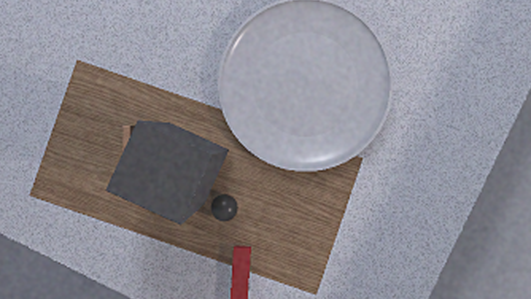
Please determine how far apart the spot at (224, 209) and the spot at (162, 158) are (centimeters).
19.2
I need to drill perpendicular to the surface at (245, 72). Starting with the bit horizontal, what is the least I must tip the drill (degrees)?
76
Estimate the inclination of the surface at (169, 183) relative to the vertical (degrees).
90
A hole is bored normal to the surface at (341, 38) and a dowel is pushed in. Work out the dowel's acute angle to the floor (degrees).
78
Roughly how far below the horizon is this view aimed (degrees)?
88
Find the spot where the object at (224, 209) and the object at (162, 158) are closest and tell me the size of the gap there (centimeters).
1.1
